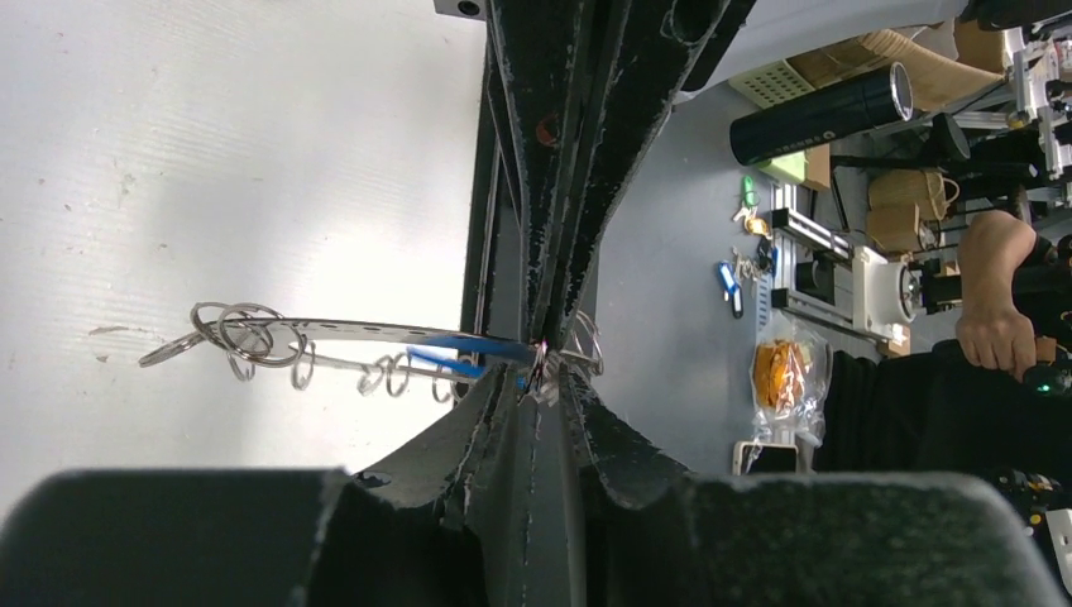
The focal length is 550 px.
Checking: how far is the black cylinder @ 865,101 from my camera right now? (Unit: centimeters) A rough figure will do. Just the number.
66
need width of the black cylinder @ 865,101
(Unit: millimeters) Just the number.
65
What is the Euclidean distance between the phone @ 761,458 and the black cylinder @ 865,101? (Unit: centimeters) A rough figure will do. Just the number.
47
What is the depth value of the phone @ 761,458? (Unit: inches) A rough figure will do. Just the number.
29
